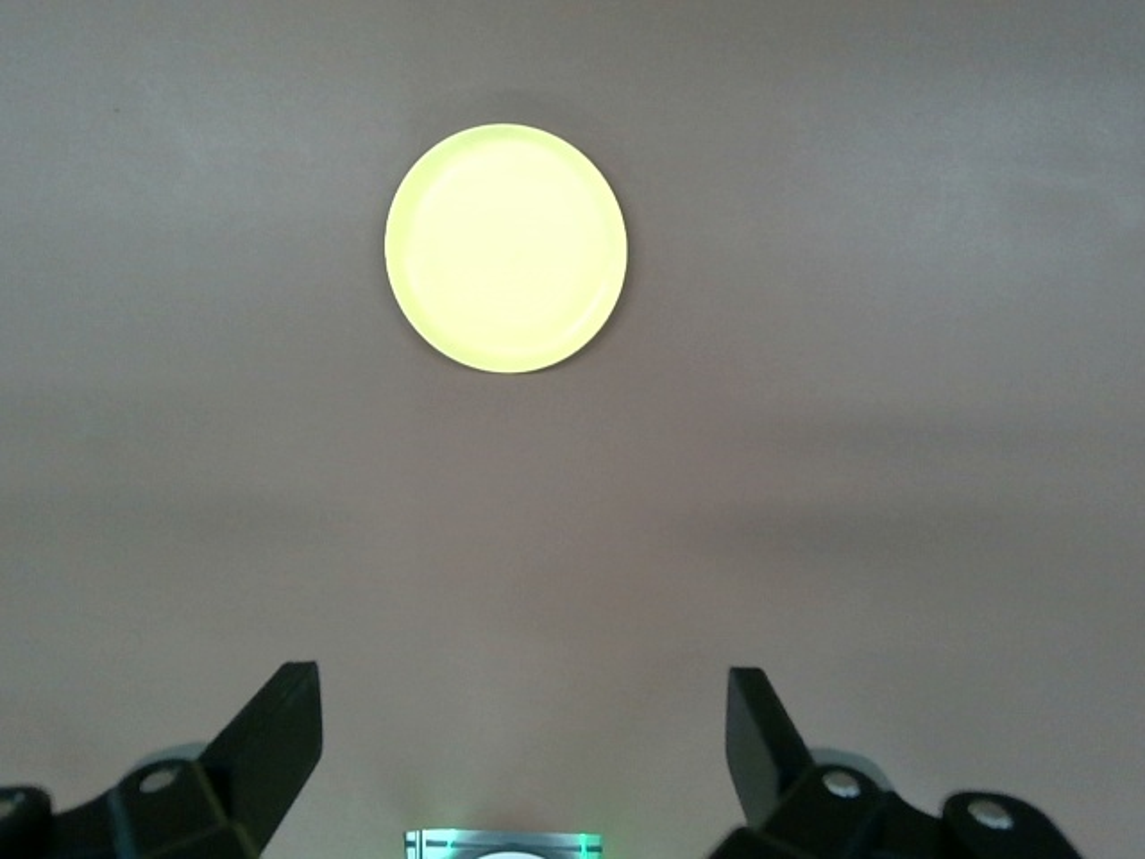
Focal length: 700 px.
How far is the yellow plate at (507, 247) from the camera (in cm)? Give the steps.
Physical size ≈ 18.8 cm
Edge pixels: (506, 124), (506, 373)
Apparent size = 373 − 124 = 249 px
Distance = focal length × physical size / apparent size = 700 × 18.8 / 249 = 52.9 cm
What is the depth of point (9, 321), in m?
0.558
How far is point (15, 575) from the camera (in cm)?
60.9
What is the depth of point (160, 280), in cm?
55.1
